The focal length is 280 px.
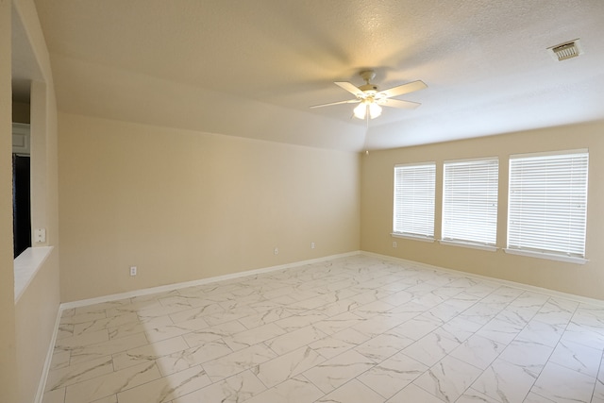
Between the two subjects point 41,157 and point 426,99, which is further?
point 426,99

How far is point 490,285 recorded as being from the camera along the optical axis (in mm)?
4602

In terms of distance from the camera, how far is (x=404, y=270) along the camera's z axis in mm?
5484

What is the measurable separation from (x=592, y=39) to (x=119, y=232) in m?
5.45

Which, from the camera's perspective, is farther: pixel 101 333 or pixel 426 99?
pixel 426 99

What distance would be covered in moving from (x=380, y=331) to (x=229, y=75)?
326 cm

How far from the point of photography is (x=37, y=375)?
1977mm

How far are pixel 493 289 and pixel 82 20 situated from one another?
5.91 meters

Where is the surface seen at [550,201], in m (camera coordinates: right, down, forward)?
(3.74, 0.00, 4.22)

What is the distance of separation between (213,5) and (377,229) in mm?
5533

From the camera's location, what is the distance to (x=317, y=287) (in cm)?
448

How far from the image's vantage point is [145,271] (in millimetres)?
4102

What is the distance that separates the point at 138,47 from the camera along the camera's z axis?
8.27 feet

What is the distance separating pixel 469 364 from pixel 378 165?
182 inches

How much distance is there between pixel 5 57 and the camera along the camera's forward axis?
1220 mm

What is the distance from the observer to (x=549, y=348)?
2.74 meters

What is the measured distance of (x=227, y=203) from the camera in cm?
484

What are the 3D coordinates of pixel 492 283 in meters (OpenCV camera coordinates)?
(3.18, 1.37, 4.69)

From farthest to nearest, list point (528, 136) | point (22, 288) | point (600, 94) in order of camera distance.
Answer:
point (528, 136), point (600, 94), point (22, 288)

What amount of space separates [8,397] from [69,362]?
1.48 m

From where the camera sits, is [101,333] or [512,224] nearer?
[101,333]

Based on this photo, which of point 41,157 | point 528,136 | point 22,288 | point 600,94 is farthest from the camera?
point 528,136

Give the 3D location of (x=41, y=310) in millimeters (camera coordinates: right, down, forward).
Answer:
(-2031, 852, 2186)
